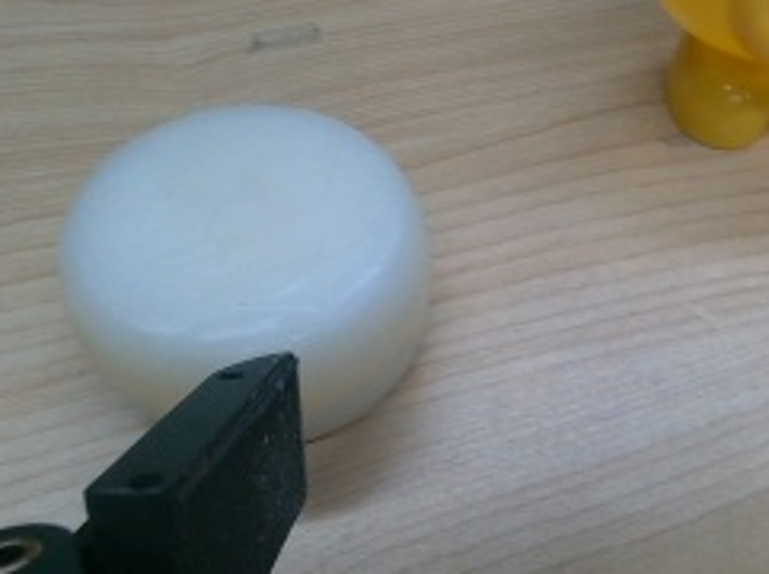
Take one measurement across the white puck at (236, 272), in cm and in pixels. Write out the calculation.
Actual size ≈ 6.3 cm
Edge pixels: (62, 272), (429, 272)
Apparent size = 429 - 62 = 367 px
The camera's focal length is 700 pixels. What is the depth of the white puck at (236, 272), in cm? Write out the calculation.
Distance from the camera = focal length · actual size / apparent size = 700 · 6.3 / 367 = 12.0 cm
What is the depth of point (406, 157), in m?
0.185
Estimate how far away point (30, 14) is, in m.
0.207
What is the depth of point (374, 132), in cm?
19.0
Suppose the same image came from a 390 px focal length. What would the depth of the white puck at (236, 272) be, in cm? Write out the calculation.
Distance from the camera = focal length · actual size / apparent size = 390 · 6.3 / 367 = 6.7 cm
